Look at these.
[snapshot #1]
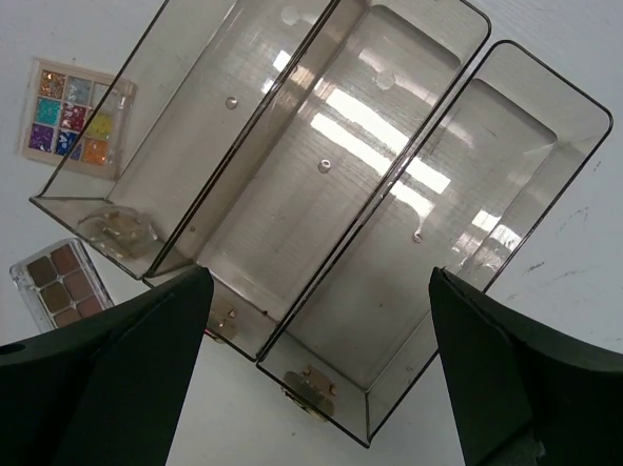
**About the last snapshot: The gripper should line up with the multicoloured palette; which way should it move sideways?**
left

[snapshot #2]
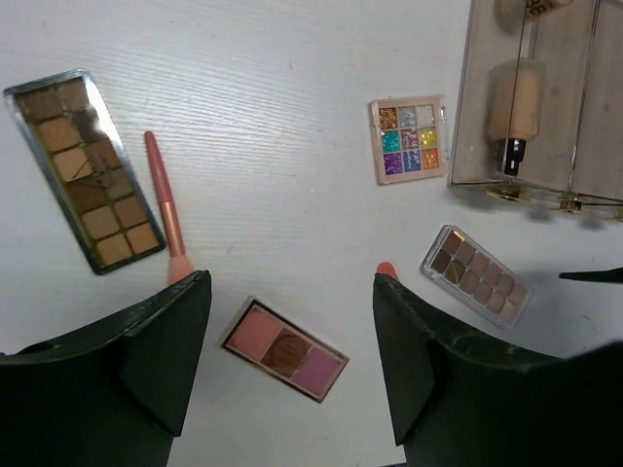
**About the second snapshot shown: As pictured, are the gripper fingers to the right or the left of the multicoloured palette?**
left

